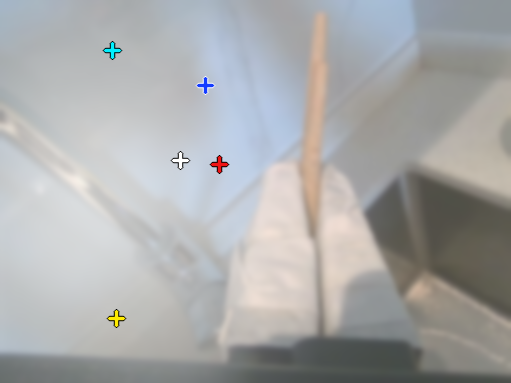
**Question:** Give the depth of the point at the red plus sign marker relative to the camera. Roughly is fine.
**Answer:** About 380 millimetres from the camera.

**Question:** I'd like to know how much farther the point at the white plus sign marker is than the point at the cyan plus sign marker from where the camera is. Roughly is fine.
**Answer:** About 71 millimetres further away.

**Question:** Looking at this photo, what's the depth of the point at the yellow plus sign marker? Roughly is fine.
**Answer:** Depth: 369 millimetres.

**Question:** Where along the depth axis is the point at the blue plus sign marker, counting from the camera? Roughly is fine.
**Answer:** It's about 336 millimetres away.

